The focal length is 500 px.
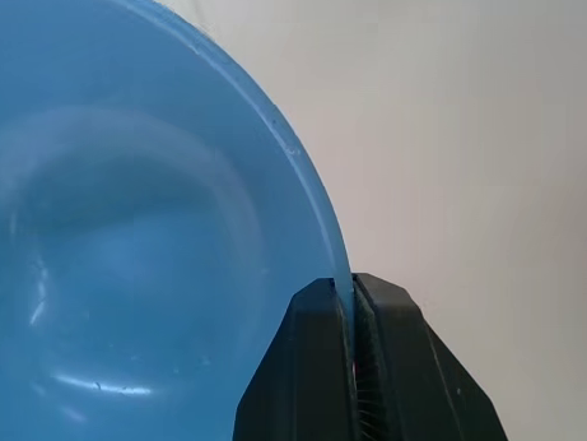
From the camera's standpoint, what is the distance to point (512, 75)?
7.60 inches

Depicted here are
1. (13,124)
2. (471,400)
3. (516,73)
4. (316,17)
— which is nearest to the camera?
(471,400)

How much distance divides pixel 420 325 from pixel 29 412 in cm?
12.3

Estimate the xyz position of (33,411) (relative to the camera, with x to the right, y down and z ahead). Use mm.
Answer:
(-75, 55, 141)

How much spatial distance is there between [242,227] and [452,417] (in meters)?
0.075

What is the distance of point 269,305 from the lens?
127mm

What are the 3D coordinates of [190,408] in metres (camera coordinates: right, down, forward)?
(-0.028, 0.052, 0.135)

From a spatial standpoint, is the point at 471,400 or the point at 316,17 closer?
the point at 471,400

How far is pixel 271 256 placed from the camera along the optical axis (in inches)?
4.81

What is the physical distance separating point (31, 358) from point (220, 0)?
0.902 feet

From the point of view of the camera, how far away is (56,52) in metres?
0.103

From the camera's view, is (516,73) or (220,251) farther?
(516,73)

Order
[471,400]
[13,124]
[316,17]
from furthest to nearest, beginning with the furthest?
[316,17], [13,124], [471,400]

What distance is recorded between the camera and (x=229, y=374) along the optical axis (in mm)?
134

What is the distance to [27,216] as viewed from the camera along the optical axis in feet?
0.455

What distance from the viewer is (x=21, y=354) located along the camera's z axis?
0.144m

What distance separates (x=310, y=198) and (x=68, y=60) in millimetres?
61

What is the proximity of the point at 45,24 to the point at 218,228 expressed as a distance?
2.30 inches

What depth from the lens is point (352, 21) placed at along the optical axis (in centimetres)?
25.4

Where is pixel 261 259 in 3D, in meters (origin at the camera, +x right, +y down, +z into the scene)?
(-0.008, 0.010, 0.125)

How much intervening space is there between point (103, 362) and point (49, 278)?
0.029 meters

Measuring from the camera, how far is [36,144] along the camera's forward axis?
0.421 feet

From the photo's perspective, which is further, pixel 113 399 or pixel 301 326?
pixel 113 399
